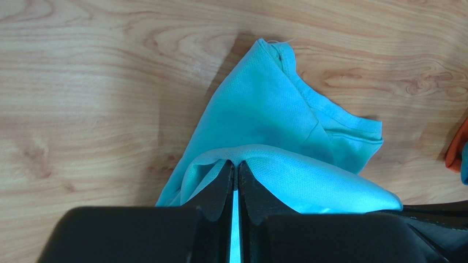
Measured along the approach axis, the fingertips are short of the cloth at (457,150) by 5.6 in.
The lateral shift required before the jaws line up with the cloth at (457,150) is 13.8 in to the right.
